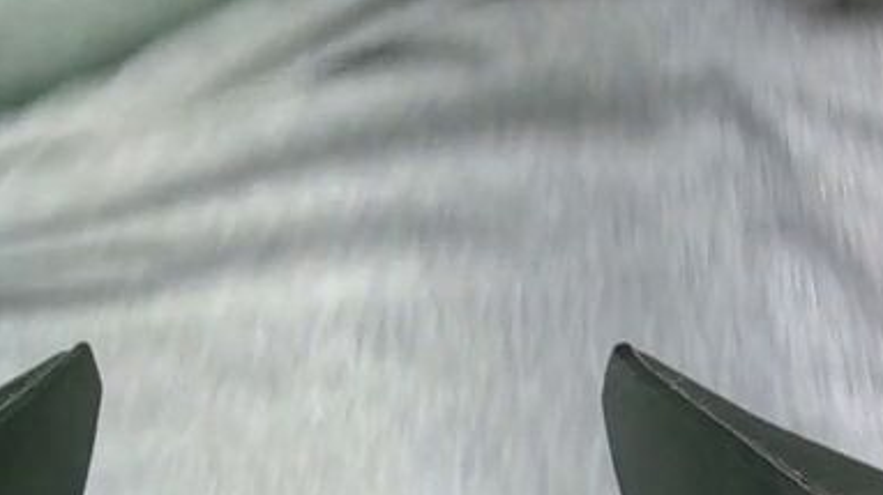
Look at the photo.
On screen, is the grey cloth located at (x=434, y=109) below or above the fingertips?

In the 2D image, the grey cloth located at (x=434, y=109) is above the fingertips.

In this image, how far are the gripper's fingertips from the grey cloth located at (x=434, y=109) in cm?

Around 12.9 cm to the grey cloth located at (x=434, y=109).

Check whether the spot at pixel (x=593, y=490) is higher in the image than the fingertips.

No.

